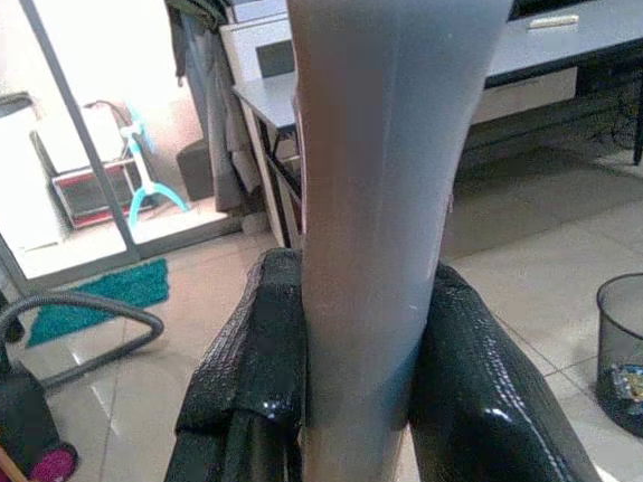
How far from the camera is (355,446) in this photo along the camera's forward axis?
0.080m

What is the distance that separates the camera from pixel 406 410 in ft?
0.264

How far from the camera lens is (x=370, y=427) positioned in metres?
0.078

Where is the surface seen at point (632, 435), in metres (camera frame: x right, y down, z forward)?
(0.577, 0.362, 0.868)

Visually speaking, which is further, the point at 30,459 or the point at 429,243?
the point at 30,459

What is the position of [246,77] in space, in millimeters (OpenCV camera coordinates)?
(-224, -487, 1354)

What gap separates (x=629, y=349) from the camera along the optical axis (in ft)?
2.685

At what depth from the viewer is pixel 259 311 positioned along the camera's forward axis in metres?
0.068

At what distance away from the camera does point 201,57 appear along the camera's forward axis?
151.1cm

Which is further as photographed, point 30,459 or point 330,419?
point 30,459

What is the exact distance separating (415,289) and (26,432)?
1107 millimetres

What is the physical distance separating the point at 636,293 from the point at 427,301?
1051 millimetres

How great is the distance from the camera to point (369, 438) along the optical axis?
0.261 feet

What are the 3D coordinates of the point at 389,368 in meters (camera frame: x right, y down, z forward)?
(0.010, 0.019, 0.071)

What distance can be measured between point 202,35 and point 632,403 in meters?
1.505

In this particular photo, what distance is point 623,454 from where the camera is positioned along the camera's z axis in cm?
84.6

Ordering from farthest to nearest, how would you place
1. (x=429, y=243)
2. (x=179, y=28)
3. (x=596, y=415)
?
(x=179, y=28) → (x=596, y=415) → (x=429, y=243)

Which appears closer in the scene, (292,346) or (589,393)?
(292,346)

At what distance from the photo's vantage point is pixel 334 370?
7.0 cm

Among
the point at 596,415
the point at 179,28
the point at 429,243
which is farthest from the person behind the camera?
the point at 179,28

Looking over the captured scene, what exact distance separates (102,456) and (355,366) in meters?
1.149

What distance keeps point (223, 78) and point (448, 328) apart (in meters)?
1.570

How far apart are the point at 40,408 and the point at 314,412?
1.096 metres
